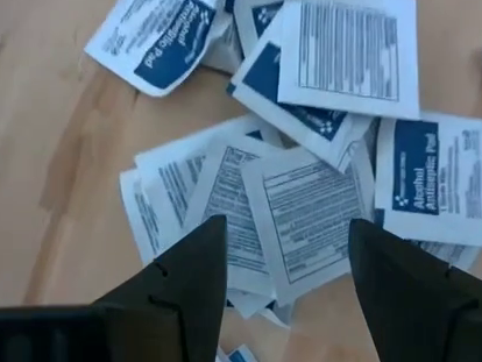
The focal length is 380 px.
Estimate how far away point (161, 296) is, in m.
0.06
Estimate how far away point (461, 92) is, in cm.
15.6
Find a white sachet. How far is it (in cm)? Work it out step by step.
Position in the image: (349, 45)
Opposite edges: (282, 37), (417, 56)
Size in pixels = √((417 - 282)² + (56 - 37)²) = 136 px
Actual size ≈ 5.1 cm
Depth = focal length × actual size / size in pixels = 380 × 5.1 / 136 = 14.2 cm
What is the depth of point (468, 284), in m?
0.07
